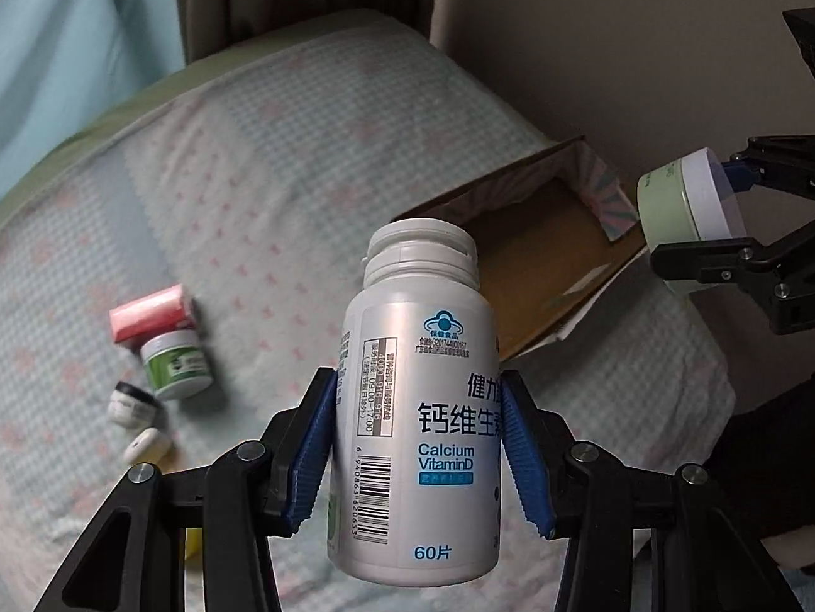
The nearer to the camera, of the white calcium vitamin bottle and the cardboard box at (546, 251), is the white calcium vitamin bottle.
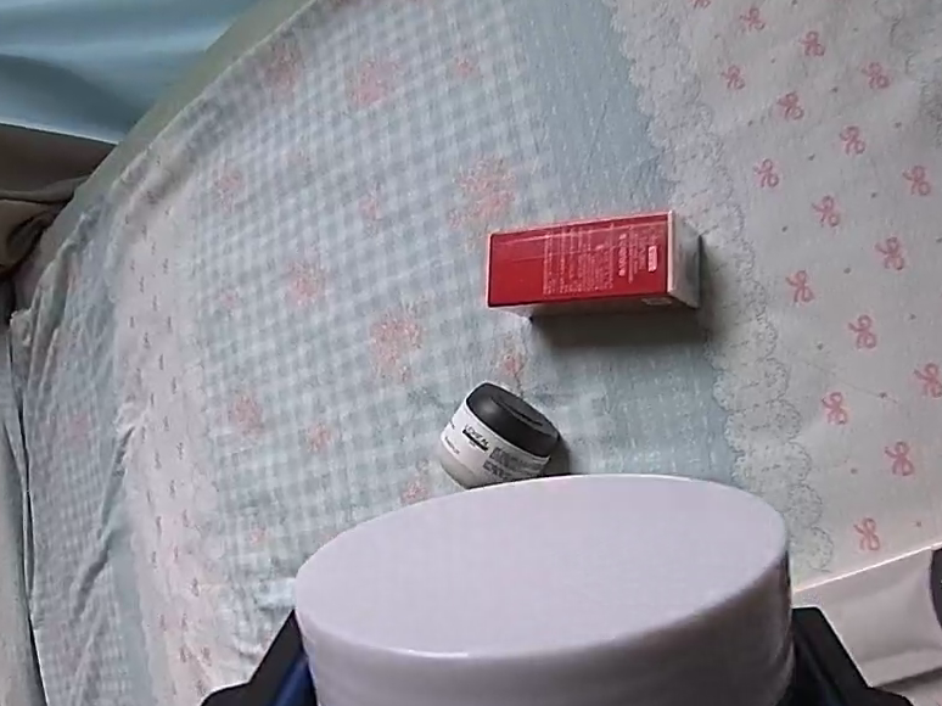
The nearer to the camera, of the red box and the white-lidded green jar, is the white-lidded green jar.
